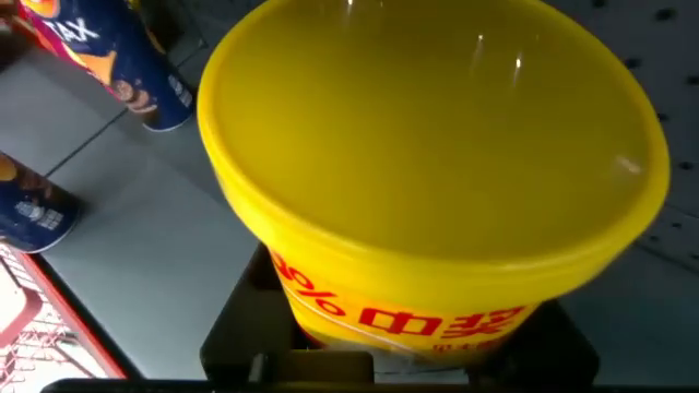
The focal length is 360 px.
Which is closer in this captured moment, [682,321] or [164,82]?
[682,321]

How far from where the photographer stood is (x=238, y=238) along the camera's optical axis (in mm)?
305

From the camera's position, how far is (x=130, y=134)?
15.08 inches

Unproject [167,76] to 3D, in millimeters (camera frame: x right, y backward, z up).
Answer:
(-177, -345, 115)

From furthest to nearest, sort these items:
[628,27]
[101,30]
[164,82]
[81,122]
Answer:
[81,122] → [164,82] → [101,30] → [628,27]

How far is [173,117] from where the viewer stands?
0.365m

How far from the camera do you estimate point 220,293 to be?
0.927 feet

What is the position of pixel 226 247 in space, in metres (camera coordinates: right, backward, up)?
(-0.104, -0.302, -0.043)

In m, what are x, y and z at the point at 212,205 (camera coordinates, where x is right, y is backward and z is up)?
(-0.124, -0.324, -0.009)

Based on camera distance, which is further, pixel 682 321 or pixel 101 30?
pixel 101 30

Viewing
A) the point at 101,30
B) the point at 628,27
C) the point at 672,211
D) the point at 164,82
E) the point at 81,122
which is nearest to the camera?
the point at 628,27

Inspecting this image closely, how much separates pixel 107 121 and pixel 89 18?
165mm

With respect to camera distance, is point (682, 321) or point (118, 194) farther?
point (118, 194)

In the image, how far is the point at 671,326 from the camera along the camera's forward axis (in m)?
0.231

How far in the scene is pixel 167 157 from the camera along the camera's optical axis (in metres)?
0.359

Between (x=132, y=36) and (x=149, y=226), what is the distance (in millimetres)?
162

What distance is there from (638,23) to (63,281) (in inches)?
16.87

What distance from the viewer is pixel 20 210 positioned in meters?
0.297

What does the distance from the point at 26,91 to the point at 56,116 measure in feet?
0.280

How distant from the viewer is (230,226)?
0.311 metres

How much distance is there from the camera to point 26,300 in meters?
0.526

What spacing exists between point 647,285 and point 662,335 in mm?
32

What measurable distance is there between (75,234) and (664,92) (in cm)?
44.2
